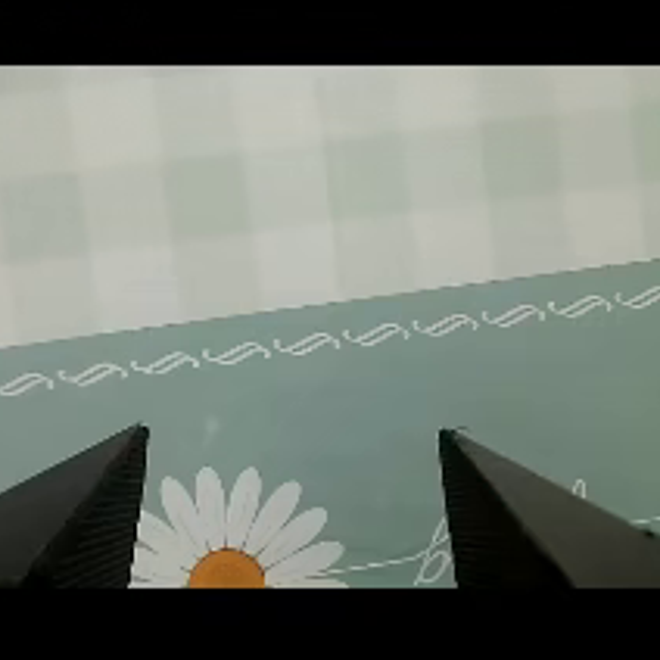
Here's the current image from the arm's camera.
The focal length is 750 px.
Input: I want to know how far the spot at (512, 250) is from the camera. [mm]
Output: 378
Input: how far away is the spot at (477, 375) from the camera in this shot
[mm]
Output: 378
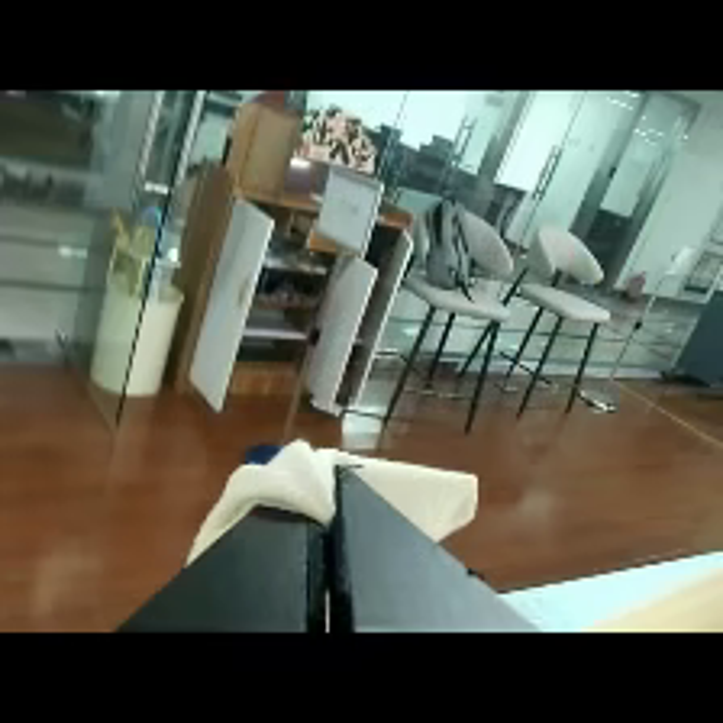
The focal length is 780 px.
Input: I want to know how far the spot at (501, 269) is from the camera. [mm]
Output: 3721
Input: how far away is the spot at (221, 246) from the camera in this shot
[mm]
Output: 2905
